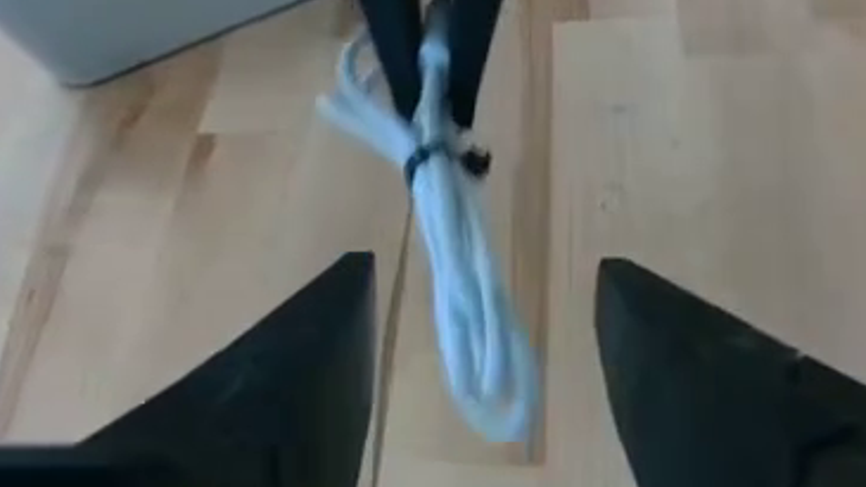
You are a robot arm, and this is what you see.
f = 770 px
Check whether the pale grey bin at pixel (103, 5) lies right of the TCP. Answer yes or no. No.
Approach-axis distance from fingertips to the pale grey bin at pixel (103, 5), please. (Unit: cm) 18.9cm.
